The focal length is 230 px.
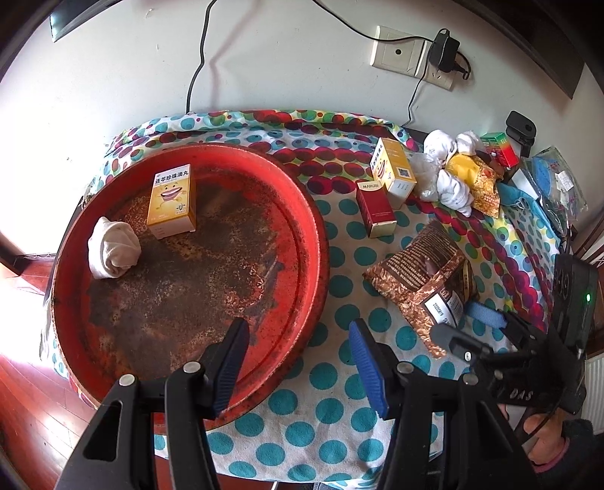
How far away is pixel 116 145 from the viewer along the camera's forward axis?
0.293 meters

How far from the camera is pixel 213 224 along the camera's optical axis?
0.248 m

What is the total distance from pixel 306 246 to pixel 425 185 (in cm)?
18.8

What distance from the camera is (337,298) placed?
21.7 cm

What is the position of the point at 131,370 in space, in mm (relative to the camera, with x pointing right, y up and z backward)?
(-166, -110, -166)

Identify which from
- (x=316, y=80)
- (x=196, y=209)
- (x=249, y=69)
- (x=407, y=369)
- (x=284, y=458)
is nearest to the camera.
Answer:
(x=407, y=369)

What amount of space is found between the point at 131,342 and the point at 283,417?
165 millimetres

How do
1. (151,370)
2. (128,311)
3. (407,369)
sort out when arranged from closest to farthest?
(407,369)
(151,370)
(128,311)

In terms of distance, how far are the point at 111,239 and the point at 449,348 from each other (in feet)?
1.047

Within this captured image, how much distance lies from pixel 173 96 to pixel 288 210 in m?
0.342

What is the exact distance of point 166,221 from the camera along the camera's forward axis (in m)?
0.215

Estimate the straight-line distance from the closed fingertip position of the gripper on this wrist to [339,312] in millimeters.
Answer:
90

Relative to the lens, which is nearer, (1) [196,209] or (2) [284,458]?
(2) [284,458]

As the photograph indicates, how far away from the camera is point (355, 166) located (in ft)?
1.012

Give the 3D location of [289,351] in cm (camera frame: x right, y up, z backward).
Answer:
(-0.6, -6.5, -15.6)

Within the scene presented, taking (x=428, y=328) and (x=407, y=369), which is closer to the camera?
(x=407, y=369)

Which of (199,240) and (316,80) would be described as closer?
(199,240)

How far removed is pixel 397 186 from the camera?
23.8cm

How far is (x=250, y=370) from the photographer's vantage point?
18.1 centimetres

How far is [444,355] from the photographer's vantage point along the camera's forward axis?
0.571 ft

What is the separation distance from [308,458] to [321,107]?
20.18 inches

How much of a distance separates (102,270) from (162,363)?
0.118 m

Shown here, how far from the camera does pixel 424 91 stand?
1.008 feet

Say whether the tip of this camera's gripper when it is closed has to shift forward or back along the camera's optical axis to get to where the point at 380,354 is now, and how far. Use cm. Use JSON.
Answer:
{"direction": "back", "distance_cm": 4.6}

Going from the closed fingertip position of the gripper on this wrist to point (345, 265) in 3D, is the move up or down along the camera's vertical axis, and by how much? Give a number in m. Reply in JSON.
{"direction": "up", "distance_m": 0.030}

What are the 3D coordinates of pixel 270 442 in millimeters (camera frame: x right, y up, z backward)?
(-23, -156, -152)

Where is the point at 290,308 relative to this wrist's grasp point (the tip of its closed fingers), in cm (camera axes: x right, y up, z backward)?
(-0.7, -0.9, -7.9)
